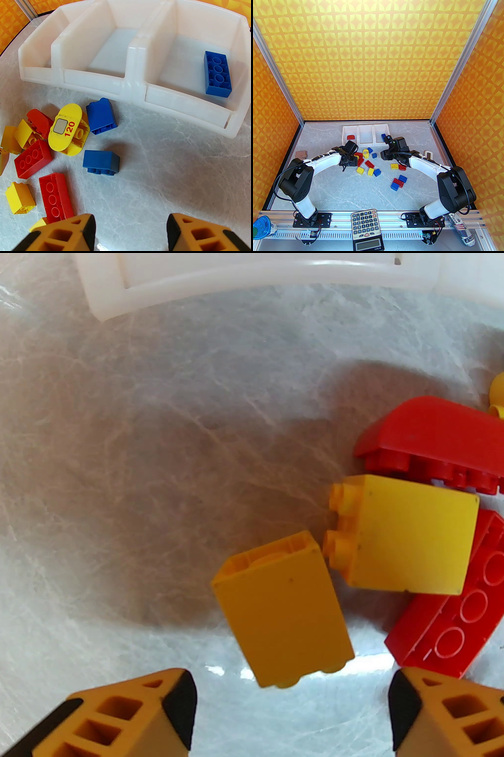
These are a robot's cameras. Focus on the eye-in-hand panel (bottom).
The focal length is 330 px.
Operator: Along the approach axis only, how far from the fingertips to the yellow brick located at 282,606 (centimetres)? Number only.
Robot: 0.8
